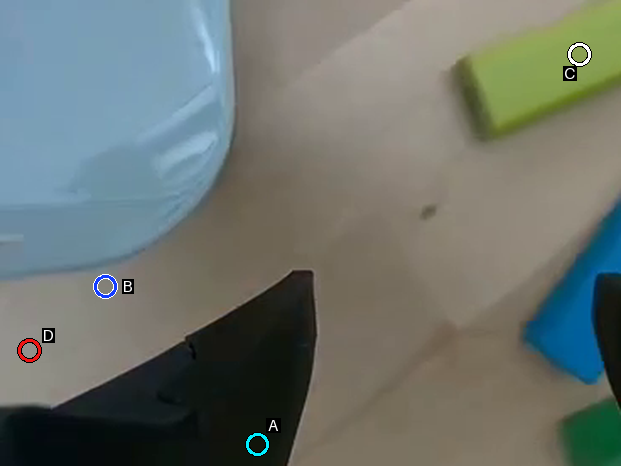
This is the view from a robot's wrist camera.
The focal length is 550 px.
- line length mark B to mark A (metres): 0.104
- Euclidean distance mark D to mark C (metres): 0.181
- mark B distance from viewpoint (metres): 0.170
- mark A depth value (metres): 0.079
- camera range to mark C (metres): 0.150
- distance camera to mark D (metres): 0.171
